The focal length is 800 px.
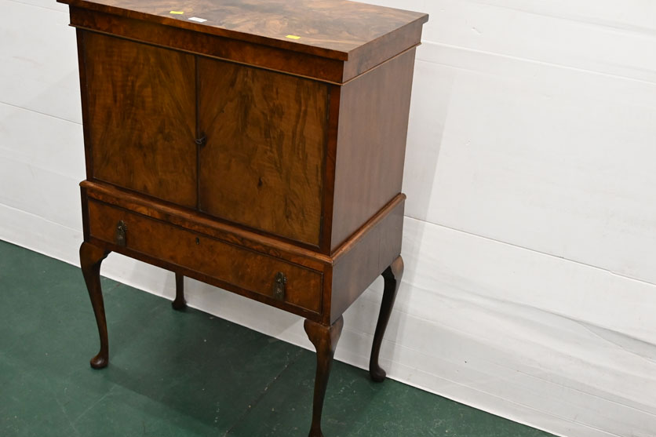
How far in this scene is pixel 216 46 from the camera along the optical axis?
1.97 meters

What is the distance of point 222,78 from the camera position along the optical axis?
2012 mm

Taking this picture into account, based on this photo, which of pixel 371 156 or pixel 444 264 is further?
pixel 444 264

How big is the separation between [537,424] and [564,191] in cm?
79

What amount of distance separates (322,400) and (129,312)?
1.07 m

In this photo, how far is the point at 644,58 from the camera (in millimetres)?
2152

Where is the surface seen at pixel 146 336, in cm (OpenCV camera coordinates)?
(-67, 43, 293)

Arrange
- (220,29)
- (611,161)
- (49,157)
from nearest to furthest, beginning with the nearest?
(220,29)
(611,161)
(49,157)

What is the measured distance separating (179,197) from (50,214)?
131 cm

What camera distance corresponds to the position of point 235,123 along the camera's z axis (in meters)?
2.05

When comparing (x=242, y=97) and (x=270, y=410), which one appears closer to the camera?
(x=242, y=97)

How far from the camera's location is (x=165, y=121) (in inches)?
85.0

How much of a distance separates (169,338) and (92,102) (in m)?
1.02

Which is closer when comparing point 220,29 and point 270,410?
point 220,29

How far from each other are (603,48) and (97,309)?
5.80 ft

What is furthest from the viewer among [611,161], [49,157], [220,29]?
[49,157]

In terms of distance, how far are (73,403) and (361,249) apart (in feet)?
3.62

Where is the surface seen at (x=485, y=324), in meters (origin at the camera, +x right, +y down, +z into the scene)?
(0.51, 0.34, 2.59)

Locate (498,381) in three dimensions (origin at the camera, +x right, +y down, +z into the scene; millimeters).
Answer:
(561, 536, 2629)

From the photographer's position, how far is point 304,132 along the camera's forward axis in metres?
1.96

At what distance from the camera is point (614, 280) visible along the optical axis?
2.38 meters

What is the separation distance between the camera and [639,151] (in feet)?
7.32

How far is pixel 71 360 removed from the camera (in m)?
2.77
